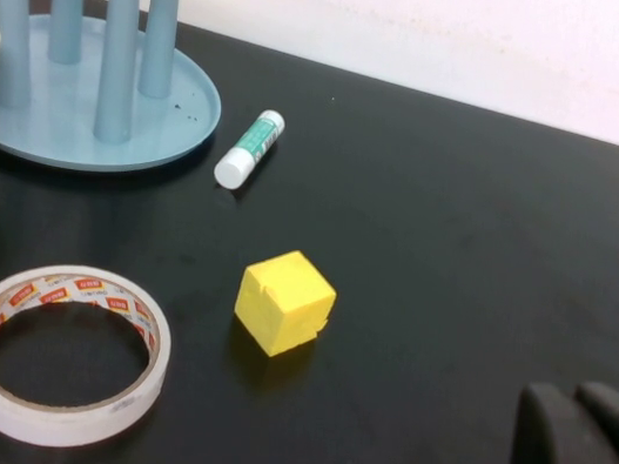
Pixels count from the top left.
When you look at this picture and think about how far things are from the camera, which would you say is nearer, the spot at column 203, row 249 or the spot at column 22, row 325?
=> the spot at column 22, row 325
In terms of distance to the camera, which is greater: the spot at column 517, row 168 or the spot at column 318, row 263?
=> the spot at column 517, row 168
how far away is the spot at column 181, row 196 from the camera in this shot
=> 493 mm
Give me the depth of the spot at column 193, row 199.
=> 494 mm
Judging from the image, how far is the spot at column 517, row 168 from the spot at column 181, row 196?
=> 321 mm
